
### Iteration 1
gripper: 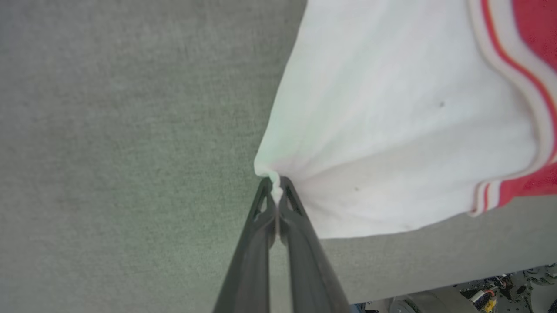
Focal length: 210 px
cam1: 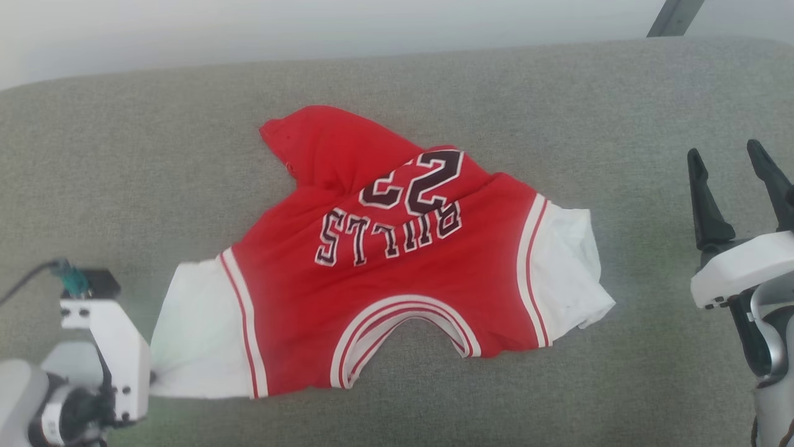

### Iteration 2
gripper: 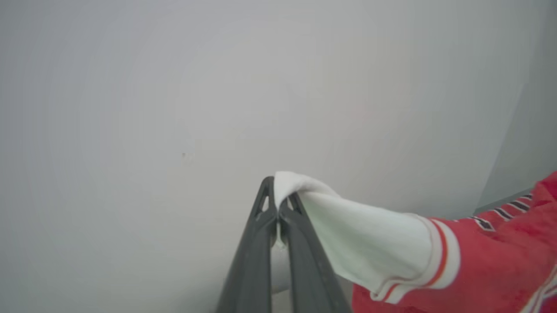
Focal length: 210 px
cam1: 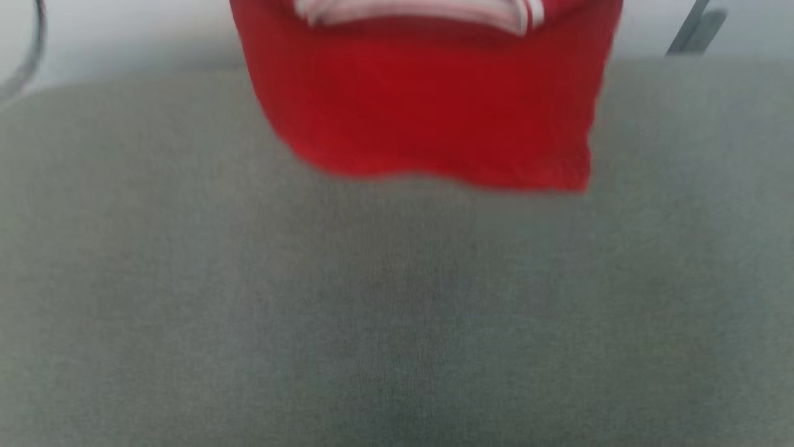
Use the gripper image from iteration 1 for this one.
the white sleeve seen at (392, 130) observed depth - 10.0 centimeters
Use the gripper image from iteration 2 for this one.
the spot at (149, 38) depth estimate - 30.1 centimeters
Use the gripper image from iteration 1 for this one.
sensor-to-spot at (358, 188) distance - 11.0 centimeters
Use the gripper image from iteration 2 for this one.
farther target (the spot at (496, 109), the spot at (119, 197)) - The spot at (496, 109)
